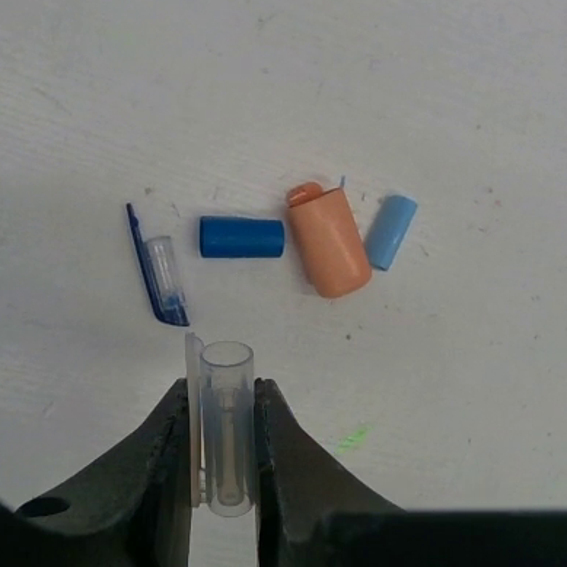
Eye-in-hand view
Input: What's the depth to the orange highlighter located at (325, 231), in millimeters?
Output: about 214 mm
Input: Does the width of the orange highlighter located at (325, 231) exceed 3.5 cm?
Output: no
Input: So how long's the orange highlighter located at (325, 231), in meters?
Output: about 0.05 m
